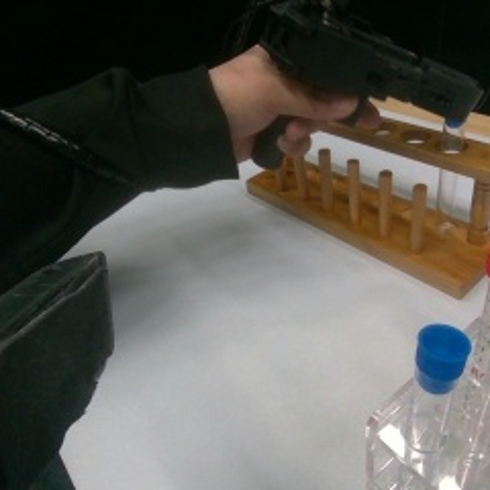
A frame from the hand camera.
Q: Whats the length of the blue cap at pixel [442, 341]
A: 2.2 centimetres
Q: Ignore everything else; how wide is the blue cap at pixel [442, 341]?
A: 1.5 centimetres
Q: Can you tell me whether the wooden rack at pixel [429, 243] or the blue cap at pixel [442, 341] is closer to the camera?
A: the blue cap
